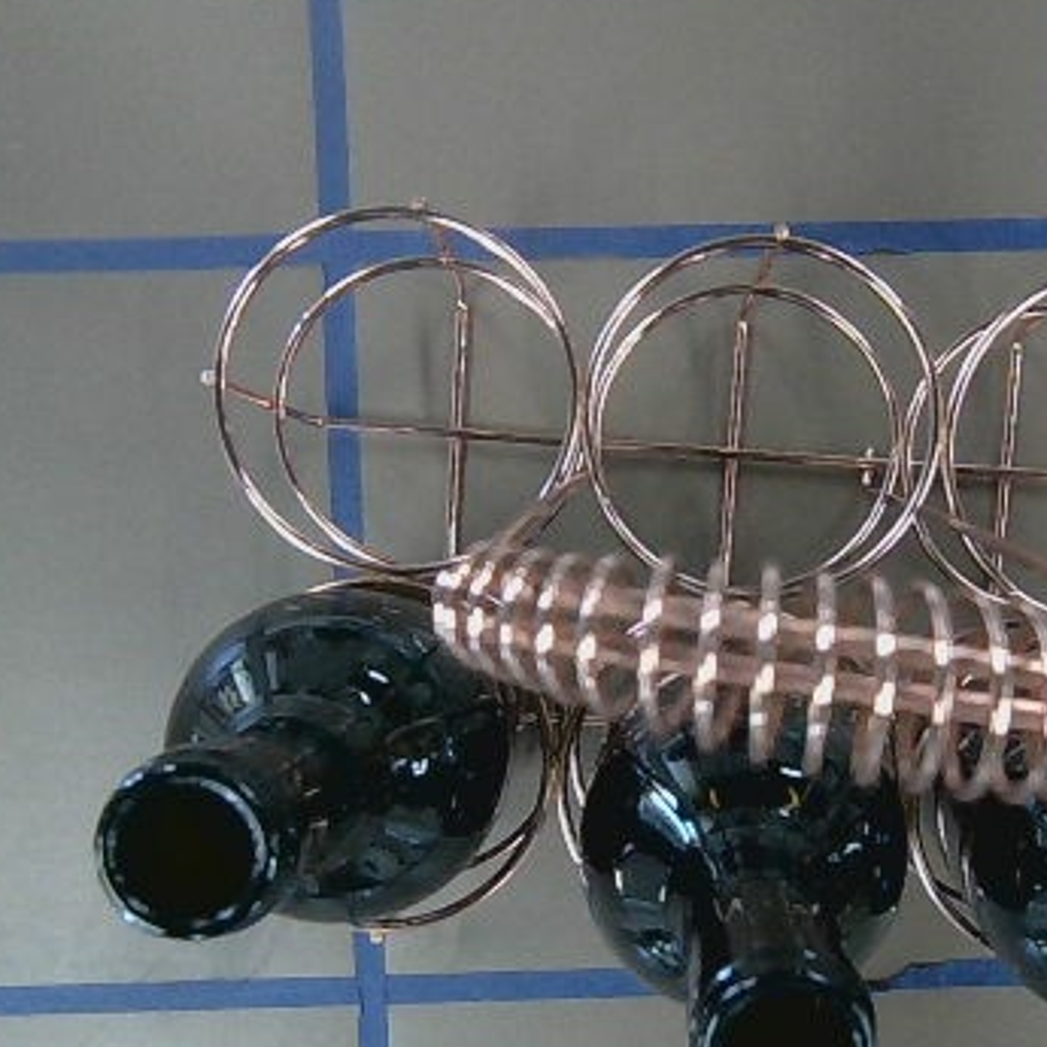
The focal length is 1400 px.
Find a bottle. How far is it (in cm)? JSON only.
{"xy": [326, 784], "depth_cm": 23.3}
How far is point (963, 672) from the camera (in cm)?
13.0
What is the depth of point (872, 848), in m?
0.283
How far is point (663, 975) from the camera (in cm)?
29.5
